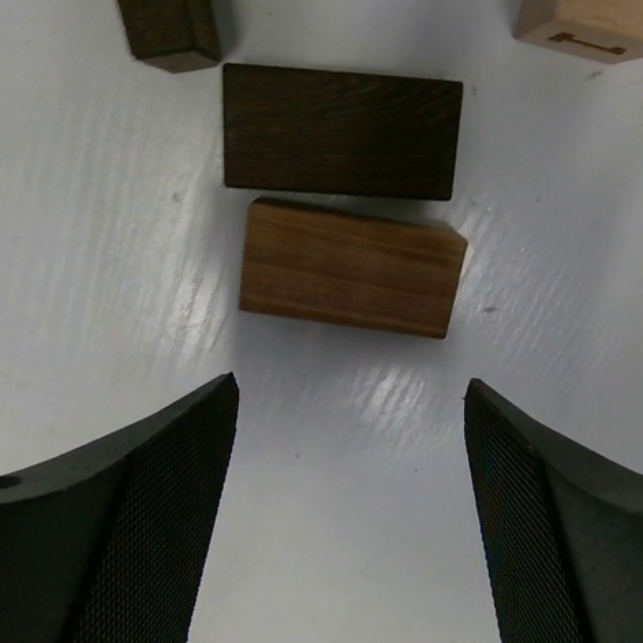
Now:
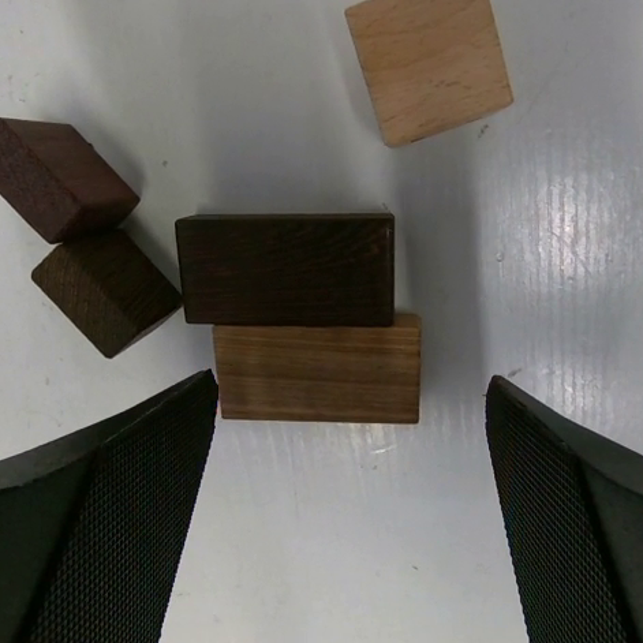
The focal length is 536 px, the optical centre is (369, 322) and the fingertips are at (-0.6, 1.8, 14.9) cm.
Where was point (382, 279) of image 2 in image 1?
[447, 149]
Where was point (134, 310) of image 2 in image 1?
[195, 23]
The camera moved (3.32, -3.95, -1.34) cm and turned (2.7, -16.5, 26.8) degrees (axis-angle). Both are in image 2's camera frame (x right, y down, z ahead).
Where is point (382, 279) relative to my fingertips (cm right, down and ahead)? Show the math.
Same point in image 1: (447, 149)
Lens distortion: small
Without the rotation = (447, 149) rotated by (-2.7, 16.5, -26.8) degrees = (519, 112)
Shift in y = 112 - 279 = -167 px
Pixels from centre = 112 - 322 = -210 px
Depth = (focal length × move down - pixels from centre × move ahead) / shift = (536 × (-3.95) - (-210) × (-1.34)) / (-167) = (-2117.2 - 281.4) / (-167) = -2398.6 / (-167) = 14.4 cm
Right of the camera = (x - centre x) × depth / focal length = (382 - 369) × 14.4 / 536 = 0.3 cm
Down from the camera = (y - centre y) × depth / focal length = (279 - 322) × 14.4 / 536 = -1.2 cm
From the fingertips = (right, down, depth) - fingertips = (0.3, -1.2, 14.4) - (-0.6, 1.8, 14.9) = (0.9, -3.0, -0.5) cm
Would closing now pinch that exact spot? no
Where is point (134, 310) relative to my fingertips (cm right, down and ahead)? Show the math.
Same point in image 1: (195, 23)
Lens distortion: small
Without the rotation = (195, 23) rotated by (-2.7, 16.5, -26.8) degrees = (254, 142)
Shift in y = 142 - 310 = -168 px
Pixels from centre = 142 - 322 = -180 px
Depth = (focal length × move down - pixels from centre × move ahead) / shift = (536 × (-3.95) - (-180) × (-1.34)) / (-168) = (-2117.2 - 241.2) / (-168) = -2358.4 / (-168) = 14.0 cm
Right of the camera = (x - centre x) × depth / focal length = (134 - 369) × 14.0 / 536 = -6.1 cm
Down from the camera = (y - centre y) × depth / focal length = (310 - 322) × 14.0 / 536 = -0.3 cm
From the fingertips = (right, down, depth) - fingertips = (-6.1, -0.3, 14.0) - (-0.6, 1.8, 14.9) = (-5.5, -2.1, -0.9) cm
Would closing now pinch that exact spot? no
